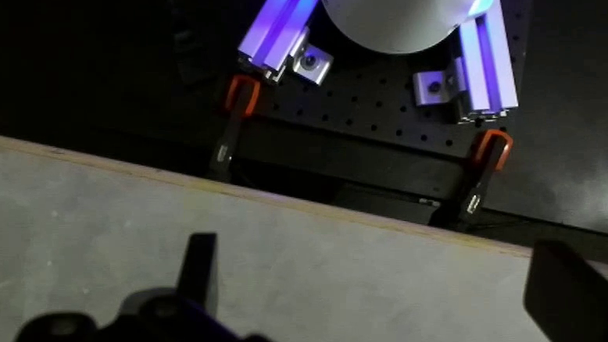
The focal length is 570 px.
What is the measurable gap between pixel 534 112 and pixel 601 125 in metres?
0.073

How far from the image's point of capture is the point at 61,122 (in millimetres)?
1309

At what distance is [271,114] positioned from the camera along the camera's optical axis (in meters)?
0.607

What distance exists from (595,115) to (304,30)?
1.085 feet

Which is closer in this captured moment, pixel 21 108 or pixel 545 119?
pixel 545 119

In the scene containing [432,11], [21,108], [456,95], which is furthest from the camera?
[21,108]

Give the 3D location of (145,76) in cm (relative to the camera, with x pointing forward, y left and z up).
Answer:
(61.3, 17.1, 10.1)

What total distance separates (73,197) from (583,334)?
51.6cm

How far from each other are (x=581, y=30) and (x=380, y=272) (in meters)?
0.361

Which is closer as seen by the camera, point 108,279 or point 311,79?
point 108,279

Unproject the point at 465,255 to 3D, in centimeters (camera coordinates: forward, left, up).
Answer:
(56.4, -15.6, -8.3)

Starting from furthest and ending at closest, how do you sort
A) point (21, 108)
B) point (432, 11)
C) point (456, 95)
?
point (21, 108), point (456, 95), point (432, 11)

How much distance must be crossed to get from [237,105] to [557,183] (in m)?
0.348

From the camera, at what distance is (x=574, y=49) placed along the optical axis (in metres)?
0.657

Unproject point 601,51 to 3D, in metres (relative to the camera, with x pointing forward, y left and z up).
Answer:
(0.659, -0.327, 0.131)

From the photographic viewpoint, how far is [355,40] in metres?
0.571

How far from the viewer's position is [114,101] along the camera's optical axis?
1.989 feet

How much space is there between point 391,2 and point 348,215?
203 mm

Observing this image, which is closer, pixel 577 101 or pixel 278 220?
pixel 278 220

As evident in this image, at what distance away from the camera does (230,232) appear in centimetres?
56.1

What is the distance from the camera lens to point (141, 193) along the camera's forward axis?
564 millimetres

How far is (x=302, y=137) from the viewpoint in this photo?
0.615 m

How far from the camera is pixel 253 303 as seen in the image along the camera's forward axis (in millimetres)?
543
